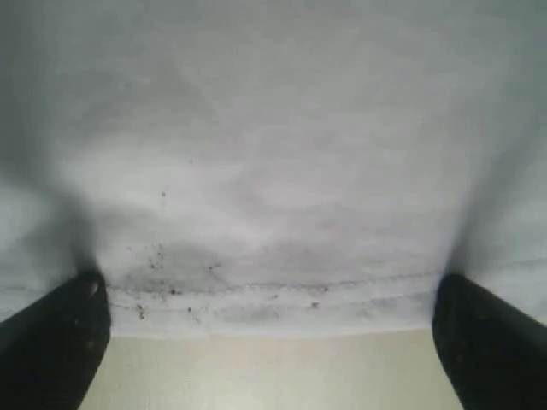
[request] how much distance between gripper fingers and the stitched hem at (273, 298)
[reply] roughly 4 mm
